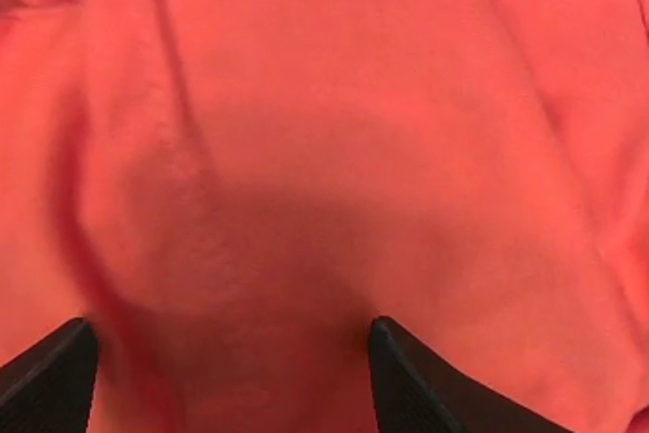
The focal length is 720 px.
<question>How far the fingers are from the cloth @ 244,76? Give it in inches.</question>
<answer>about 2.1 in</answer>
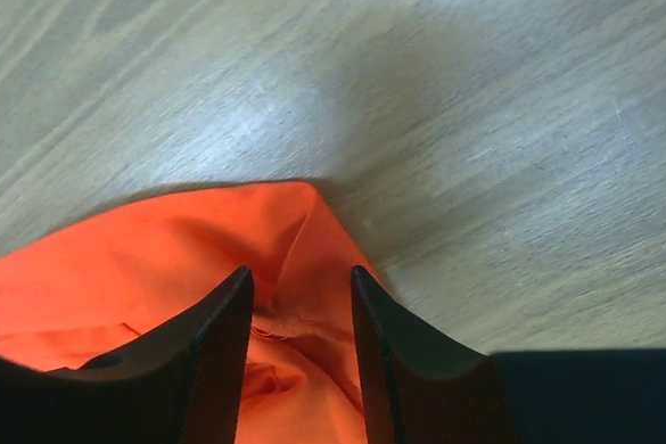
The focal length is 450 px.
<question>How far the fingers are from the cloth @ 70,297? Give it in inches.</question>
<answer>about 3.8 in</answer>
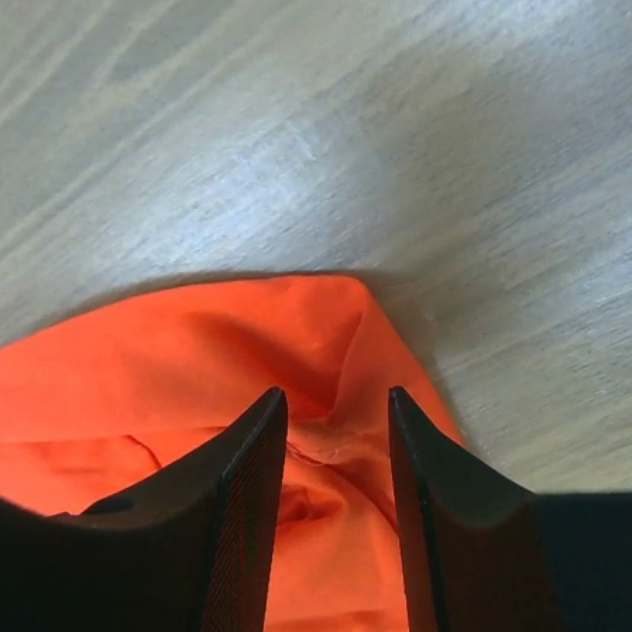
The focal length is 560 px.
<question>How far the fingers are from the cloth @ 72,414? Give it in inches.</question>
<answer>about 3.3 in</answer>
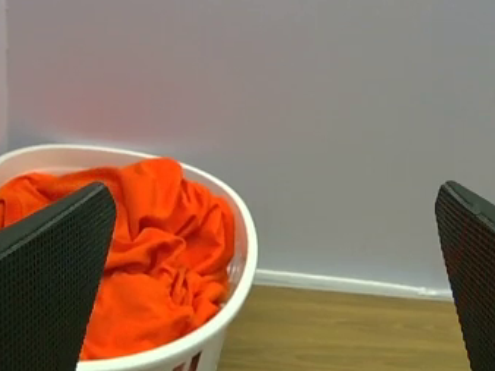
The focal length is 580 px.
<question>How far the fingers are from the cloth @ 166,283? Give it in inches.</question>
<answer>about 16.5 in</answer>
